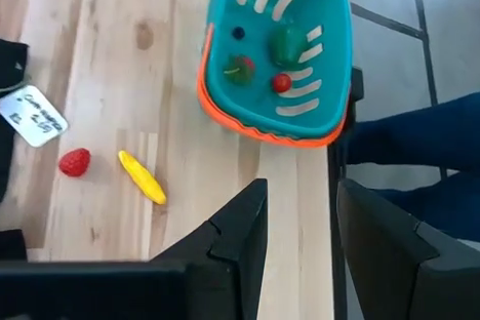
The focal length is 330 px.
(1) What's the left-right separation from the fingertips to the white tag at pixel (26, 109) (centimeters)?
Solution: left by 24.0 centimeters
(2) What's the left-right separation from the fingertips to the red ball at pixel (281, 80) (centimeters)?
Solution: left by 0.7 centimeters
(3) What's the left-right separation from the fingertips to the red strawberry at pixel (74, 161) (centimeters)?
Solution: left by 19.4 centimeters
(4) How far forward must the end effector still travel before its fingertips draw level with the white tag at pixel (26, 109) (centimeters)?
Solution: around 19.2 centimeters
